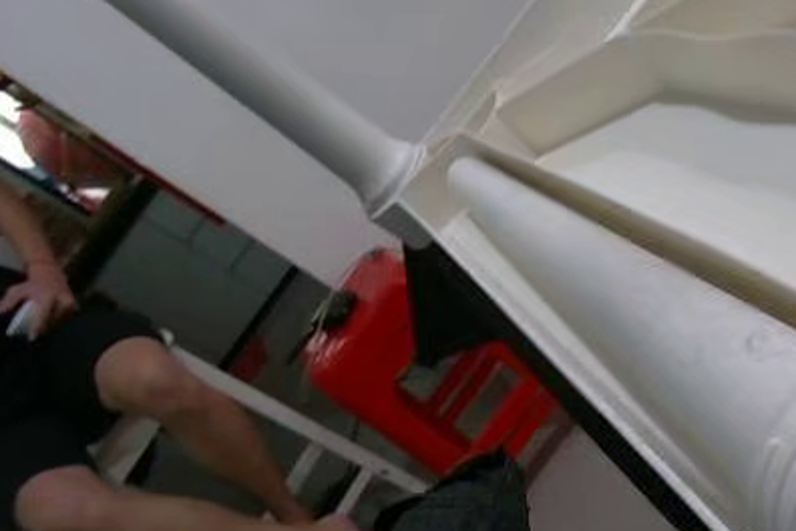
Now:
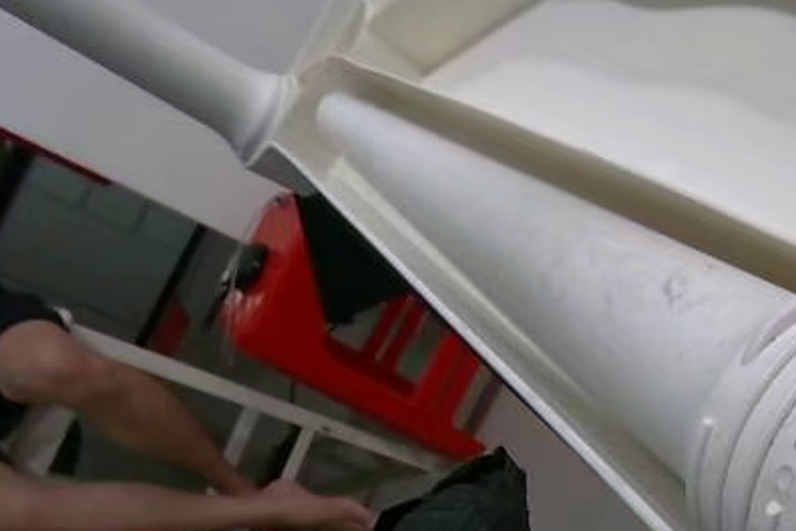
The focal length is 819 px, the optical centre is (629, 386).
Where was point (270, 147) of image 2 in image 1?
[395, 204]
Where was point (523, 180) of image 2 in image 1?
[622, 245]
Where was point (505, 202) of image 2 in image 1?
[606, 260]
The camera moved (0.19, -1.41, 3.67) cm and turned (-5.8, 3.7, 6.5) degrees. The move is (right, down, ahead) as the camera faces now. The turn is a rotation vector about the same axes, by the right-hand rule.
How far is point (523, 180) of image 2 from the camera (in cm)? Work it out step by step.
Match in image 1: (622, 245)
Lens distortion: small
With the camera's turn undone = (622, 245) rotated by (5.8, -3.7, -6.5) degrees = (547, 162)
Shift in x = 547 - 523 = 24 px
Pixels from centre = 547 - 629 = -82 px
Depth = (focal length * move right - pixels from centre * move ahead) / shift = (819 * 0.19 - (-82) * 3.67) / 24 = (155.61 - (-300.94)) / 24 = 456.55 / 24 = 19.0 cm
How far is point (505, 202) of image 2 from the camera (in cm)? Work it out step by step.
Match in image 1: (606, 260)
Lens distortion: small
With the camera's turn undone = (606, 260) rotated by (5.8, -3.7, -6.5) degrees = (533, 179)
Shift in x = 533 - 505 = 28 px
Pixels from centre = 533 - 629 = -96 px
Depth = (focal length * move right - pixels from centre * move ahead) / shift = (819 * 0.19 - (-96) * 3.67) / 28 = (155.61 - (-352.32)) / 28 = 507.93 / 28 = 18.1 cm
